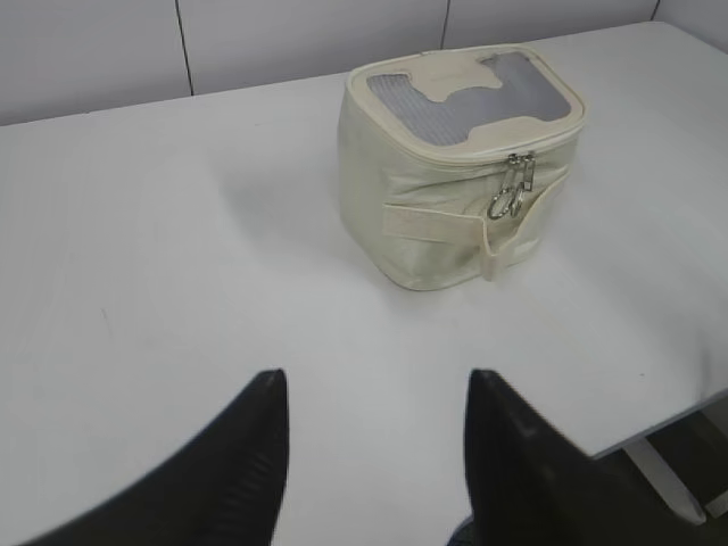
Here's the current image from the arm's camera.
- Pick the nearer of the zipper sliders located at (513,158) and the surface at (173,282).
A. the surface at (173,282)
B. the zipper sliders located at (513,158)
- B
